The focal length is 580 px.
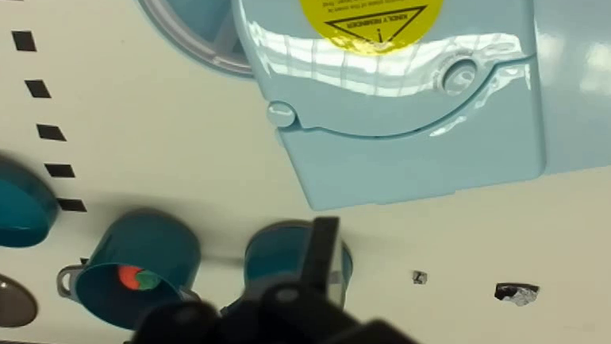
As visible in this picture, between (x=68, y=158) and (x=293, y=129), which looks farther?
(x=68, y=158)

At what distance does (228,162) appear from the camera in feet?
1.997

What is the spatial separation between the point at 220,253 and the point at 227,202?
0.273 feet

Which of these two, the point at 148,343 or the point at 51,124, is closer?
the point at 148,343

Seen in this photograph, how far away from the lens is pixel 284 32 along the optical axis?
275mm

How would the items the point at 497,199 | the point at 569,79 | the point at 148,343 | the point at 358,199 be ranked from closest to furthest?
the point at 148,343 < the point at 569,79 < the point at 358,199 < the point at 497,199

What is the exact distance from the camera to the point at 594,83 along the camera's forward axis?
0.272 metres

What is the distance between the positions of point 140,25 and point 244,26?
275mm

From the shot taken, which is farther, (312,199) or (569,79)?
(312,199)

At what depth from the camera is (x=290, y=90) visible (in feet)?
0.967

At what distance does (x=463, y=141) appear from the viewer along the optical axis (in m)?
0.300

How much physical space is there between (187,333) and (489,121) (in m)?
0.222

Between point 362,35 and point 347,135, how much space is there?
0.195 ft

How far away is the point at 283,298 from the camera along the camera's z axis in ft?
0.382

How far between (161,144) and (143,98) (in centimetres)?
5.4

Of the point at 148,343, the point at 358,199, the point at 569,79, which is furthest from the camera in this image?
the point at 358,199

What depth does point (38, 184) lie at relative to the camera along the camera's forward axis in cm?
64.9

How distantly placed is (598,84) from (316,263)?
0.687 ft

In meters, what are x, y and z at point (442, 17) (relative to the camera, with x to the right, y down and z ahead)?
(0.062, -0.070, 0.256)

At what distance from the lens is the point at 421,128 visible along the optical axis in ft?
0.976

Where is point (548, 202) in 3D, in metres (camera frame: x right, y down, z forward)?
(0.252, 0.032, 0.580)

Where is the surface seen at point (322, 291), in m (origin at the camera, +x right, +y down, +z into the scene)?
(0.004, 0.026, 0.125)

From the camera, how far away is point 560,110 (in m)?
0.284
